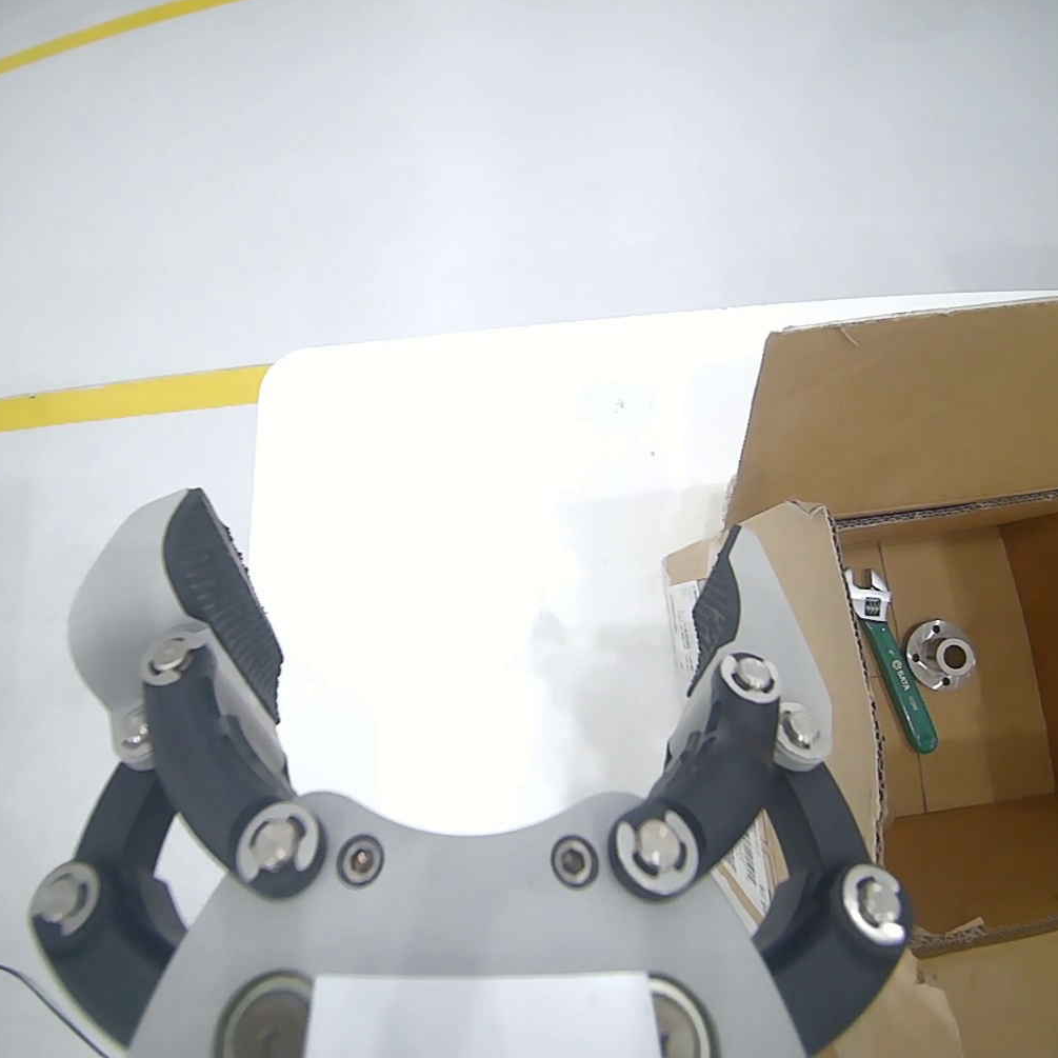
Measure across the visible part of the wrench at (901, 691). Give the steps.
Real size ≈ 13.7 cm
Edge pixels: (867, 586), (922, 753)
Apparent size = sqrt((922 - 867)^2 + (753 - 586)^2) = 176 px
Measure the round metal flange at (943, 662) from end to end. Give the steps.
Real size ≈ 5.6 cm
Edge pixels: (923, 622), (956, 687)
Apparent size = sqrt((956 - 923)^2 + (687 - 622)^2) = 73 px
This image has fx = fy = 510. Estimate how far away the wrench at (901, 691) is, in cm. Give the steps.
Distance = focal length * real size / apparent size = 510 * 13.7 / 176 = 39.7 cm
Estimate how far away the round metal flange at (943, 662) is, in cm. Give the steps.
Distance = focal length * real size / apparent size = 510 * 5.6 / 73 = 39.1 cm
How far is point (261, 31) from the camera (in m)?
1.482
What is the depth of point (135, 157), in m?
1.442
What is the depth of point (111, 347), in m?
1.333
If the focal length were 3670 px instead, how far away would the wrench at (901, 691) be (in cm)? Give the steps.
Distance = focal length * real size / apparent size = 3670 * 13.7 / 176 = 285.7 cm
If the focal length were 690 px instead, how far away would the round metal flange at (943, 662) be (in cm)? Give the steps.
Distance = focal length * real size / apparent size = 690 * 5.6 / 73 = 52.9 cm
